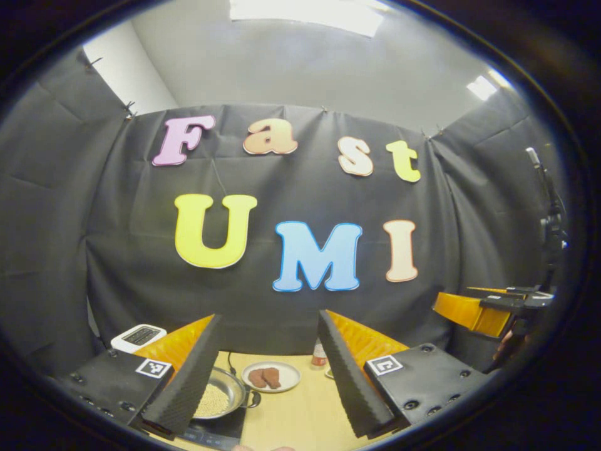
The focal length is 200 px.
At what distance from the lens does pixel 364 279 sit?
825 millimetres

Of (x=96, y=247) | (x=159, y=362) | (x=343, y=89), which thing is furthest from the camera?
(x=343, y=89)

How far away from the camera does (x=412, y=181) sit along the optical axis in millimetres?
942

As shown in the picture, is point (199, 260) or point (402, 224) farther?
point (402, 224)

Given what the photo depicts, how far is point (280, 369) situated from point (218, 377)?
0.247 metres

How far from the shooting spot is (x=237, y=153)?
835 millimetres

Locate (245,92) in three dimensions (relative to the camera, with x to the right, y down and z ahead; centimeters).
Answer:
(-51.2, -167.0, 167.2)

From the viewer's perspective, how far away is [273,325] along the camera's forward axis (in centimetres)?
75.3

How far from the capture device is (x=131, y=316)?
0.600 m

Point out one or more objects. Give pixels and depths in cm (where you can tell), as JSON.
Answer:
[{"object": "white toaster", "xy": [138, 337], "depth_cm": 40.6}, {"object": "black induction cooktop", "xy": [216, 433]}, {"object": "metal pot", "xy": [223, 396]}]

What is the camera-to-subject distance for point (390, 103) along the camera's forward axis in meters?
1.669

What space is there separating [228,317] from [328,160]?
3.013ft

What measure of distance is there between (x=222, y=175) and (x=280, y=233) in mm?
389

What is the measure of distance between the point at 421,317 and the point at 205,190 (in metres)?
1.301

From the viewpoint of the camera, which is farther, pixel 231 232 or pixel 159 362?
pixel 231 232

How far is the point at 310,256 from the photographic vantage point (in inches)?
31.86

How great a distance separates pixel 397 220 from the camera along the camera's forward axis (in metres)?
0.887

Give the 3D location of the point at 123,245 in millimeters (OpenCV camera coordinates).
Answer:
(-786, 99, 630)
